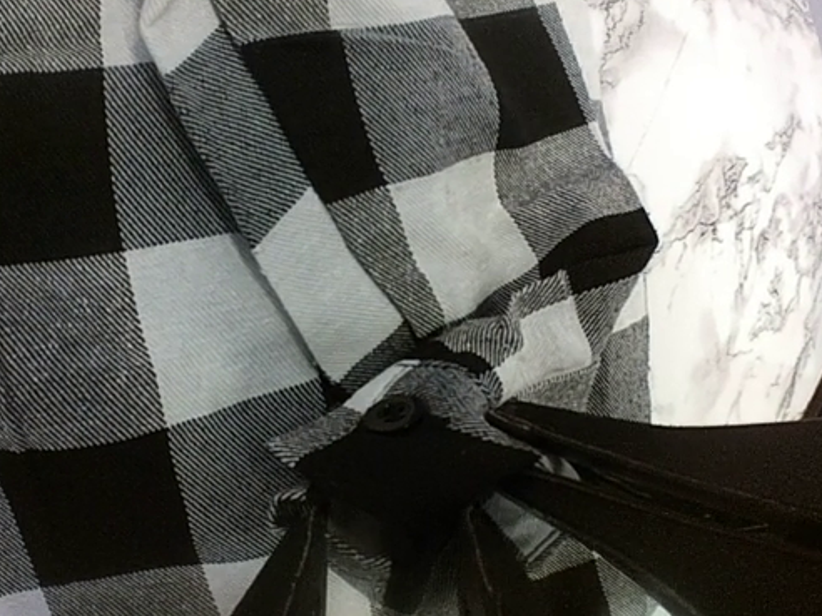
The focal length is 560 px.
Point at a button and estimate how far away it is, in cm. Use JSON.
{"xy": [396, 411], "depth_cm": 11.2}
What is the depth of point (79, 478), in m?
0.098
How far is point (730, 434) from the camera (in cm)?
7.6
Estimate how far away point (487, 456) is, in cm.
9.7
